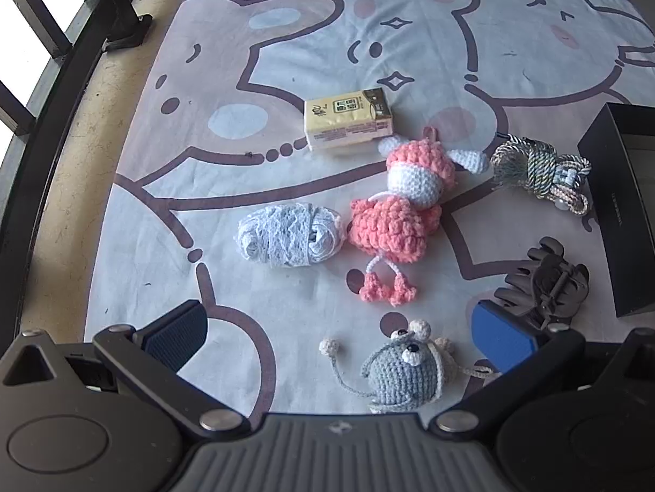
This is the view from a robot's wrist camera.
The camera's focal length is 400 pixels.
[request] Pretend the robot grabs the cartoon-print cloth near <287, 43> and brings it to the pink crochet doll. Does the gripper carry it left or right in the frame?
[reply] right
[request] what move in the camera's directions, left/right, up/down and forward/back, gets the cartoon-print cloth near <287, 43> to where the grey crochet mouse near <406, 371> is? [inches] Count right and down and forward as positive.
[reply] (4.0, 11.6, -8.0)
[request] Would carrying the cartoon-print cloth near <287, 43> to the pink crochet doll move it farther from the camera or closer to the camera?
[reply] closer
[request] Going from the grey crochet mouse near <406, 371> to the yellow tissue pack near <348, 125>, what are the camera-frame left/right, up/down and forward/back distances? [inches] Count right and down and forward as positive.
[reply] (-1.3, -6.8, 3.9)
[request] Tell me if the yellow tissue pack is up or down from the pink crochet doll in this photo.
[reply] up
